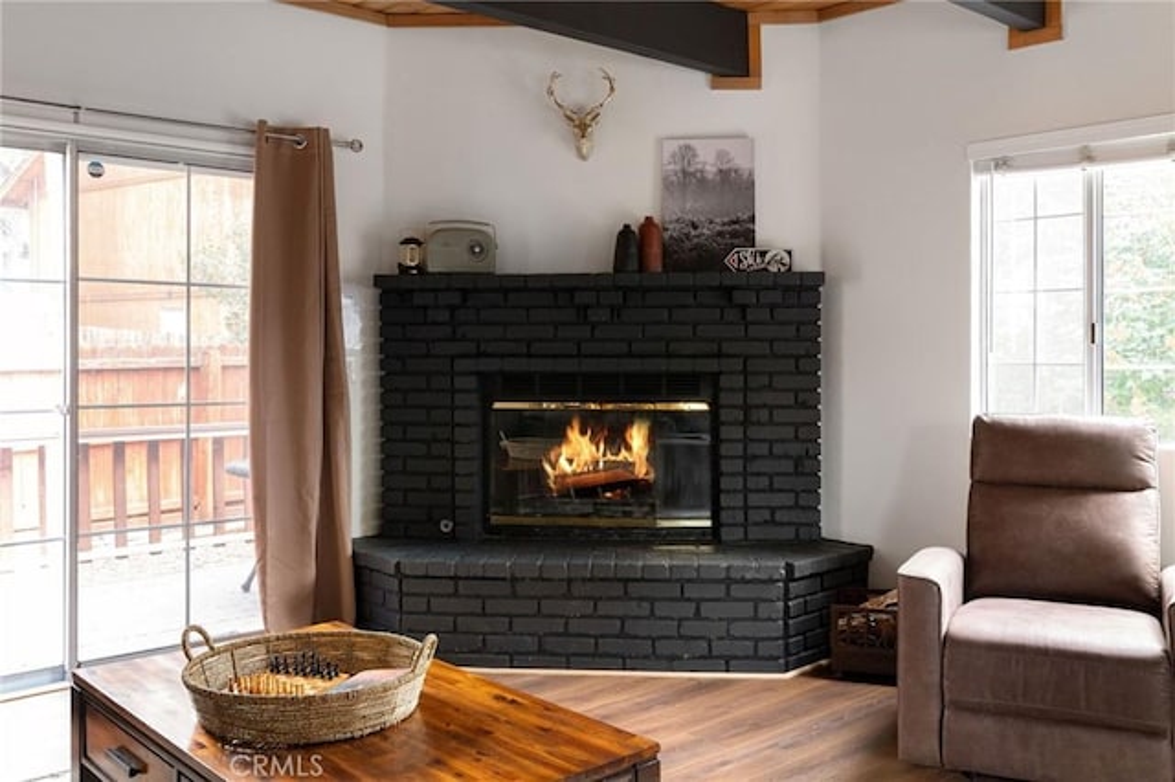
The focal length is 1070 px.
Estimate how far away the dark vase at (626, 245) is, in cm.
416.8
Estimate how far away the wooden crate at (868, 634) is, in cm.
376.4
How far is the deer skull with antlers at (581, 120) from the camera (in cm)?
429.3
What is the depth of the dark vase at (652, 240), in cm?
418.8
